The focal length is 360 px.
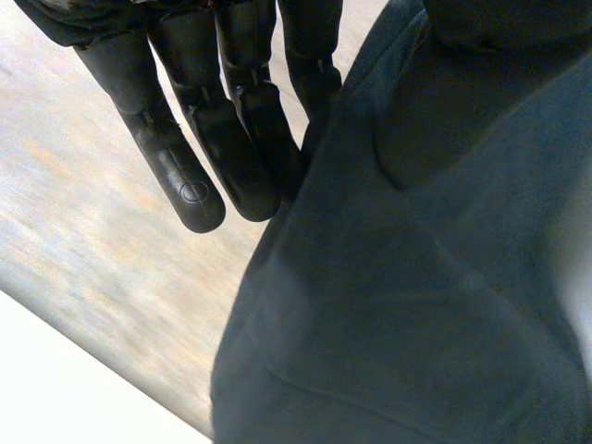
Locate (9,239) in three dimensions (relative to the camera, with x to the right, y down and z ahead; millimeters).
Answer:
(-481, 24, 603)

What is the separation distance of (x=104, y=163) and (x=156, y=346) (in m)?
0.33

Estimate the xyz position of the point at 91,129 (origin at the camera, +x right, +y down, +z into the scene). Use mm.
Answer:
(-341, -159, 598)

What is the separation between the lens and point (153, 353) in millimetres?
630

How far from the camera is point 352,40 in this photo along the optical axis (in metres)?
0.62

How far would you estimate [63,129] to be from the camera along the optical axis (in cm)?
59.5

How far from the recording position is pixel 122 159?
60.4 cm

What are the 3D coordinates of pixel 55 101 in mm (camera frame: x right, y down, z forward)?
(-397, -203, 591)

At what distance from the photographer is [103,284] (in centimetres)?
61.7

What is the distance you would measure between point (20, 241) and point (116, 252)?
0.517 ft

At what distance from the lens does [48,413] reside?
1.973 feet

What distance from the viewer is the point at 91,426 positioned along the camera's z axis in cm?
60.1

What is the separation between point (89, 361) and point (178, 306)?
177 mm

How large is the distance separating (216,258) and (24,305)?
0.34 meters

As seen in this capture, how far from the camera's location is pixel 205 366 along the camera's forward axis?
0.64 m

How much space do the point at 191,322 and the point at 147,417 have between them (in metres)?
0.17

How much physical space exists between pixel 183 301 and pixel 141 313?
0.08m

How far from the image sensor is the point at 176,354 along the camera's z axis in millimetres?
632
